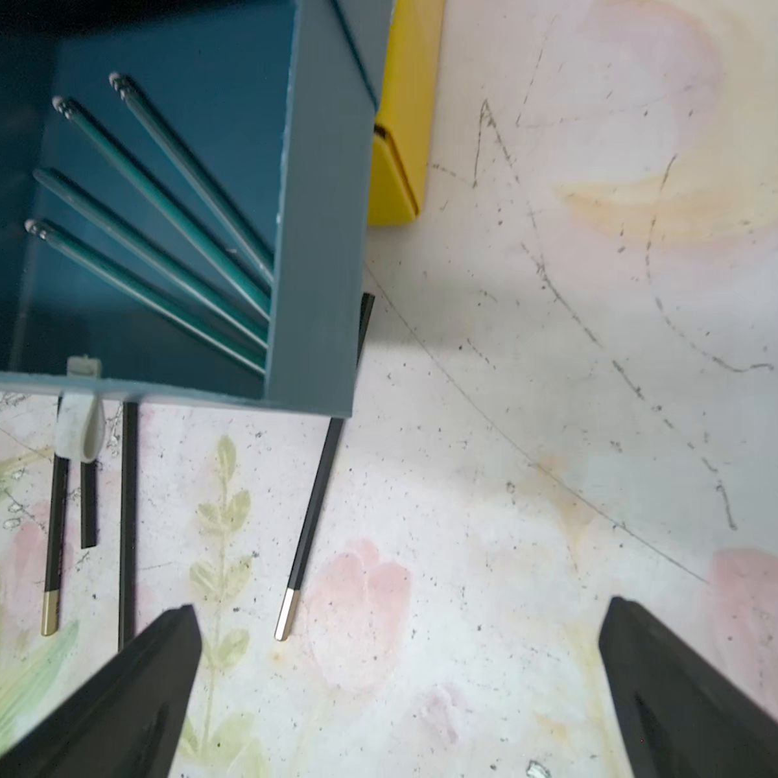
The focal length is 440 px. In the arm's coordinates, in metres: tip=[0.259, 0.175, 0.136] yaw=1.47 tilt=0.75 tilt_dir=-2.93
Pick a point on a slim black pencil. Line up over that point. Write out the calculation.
Slim black pencil: at (304, 539)
Going straight down, the gripper lands at: (466, 557)
Gap right in the picture ≈ -0.085 m
Gap up in the picture ≈ 0.004 m
Picture right, in the arm's axes = (cos(yaw), sin(yaw)) = (cos(1.47), sin(1.47)) = (0.101, 0.995)
Picture up, in the arm's axes = (-sin(yaw), cos(yaw)) = (-0.995, 0.101)
Move = gap right * picture right + gap up * picture up = -0.085 * (0.101, 0.995) + 0.004 * (-0.995, 0.101) = (-0.013, -0.084) m
Goal = tip + move = (0.259, 0.175) + (-0.013, -0.084) = (0.246, 0.091) m
Distance to move = sqrt((-0.013)^2 + (-0.084)^2) = 0.085 m
Lined up before moving (within 0.02 m)? 0.085 >= 0.02, so no
